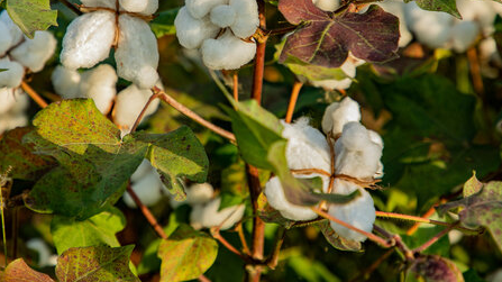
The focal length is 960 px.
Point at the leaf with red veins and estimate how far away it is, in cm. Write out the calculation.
Pixel: (337, 33)
Edges: (280, 11), (396, 41)
Apparent size = √((396 - 280)² + (41 - 11)²) = 120 px
Physical size ≈ 6.5 cm
Distance = focal length × physical size / apparent size = 960 × 6.5 / 120 = 52.0 cm
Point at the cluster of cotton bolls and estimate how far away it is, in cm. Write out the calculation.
Pixel: (345, 171)
Edges: (334, 229), (335, 102)
Apparent size = √((335 - 334)² + (229 - 102)²) = 127 px
Physical size ≈ 6.9 cm
Distance = focal length × physical size / apparent size = 960 × 6.9 / 127 = 52.2 cm
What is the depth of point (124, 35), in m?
0.560
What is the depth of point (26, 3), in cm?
54.3
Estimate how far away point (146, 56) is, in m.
0.561
